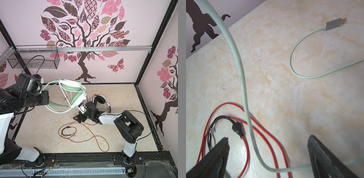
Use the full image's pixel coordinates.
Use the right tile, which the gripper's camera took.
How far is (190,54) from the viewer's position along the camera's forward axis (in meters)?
0.47

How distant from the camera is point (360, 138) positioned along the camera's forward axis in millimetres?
152

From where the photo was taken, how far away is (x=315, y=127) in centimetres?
17.2

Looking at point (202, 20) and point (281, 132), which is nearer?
point (281, 132)

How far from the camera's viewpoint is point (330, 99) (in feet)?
0.60

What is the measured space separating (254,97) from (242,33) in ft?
0.87

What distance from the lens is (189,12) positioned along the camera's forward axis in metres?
0.38

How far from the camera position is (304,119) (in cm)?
18.1

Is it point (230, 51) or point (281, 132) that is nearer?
point (281, 132)

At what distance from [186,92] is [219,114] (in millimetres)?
179

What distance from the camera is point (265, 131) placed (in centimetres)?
18.7

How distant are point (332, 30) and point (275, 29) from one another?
161 mm

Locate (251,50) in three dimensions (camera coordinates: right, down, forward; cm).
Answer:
(-7.5, -11.6, 30.8)

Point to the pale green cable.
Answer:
[240,69]

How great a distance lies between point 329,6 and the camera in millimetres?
294

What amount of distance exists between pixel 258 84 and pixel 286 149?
0.14 metres

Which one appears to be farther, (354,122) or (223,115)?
(223,115)

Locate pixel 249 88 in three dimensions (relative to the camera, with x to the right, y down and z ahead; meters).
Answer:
(-0.063, -0.001, 0.243)
